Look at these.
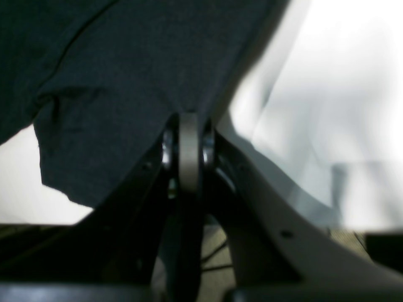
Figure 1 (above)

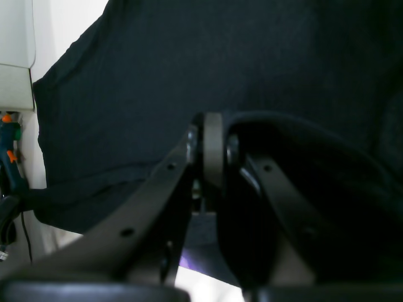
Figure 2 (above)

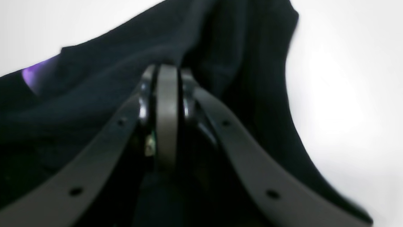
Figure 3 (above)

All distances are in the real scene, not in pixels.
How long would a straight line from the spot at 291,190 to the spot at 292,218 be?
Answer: 0.9 cm.
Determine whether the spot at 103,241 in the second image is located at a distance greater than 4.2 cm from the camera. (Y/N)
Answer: Y.
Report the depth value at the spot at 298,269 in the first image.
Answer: 4.8 cm.
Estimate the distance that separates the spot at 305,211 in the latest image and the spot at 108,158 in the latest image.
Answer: 5.0 cm.
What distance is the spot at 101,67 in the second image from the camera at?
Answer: 35.5 cm.
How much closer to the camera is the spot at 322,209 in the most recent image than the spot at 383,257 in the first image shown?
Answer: 63.7 cm.
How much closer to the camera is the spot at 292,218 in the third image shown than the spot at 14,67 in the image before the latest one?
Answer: 52.2 cm.
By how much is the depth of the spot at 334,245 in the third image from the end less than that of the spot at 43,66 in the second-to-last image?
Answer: 48.8 cm.
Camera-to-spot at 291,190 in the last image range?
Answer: 6.2 cm.
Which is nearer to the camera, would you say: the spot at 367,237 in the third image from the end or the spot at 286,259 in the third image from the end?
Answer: The spot at 286,259 in the third image from the end.
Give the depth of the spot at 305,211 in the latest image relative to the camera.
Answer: 5.6 cm.
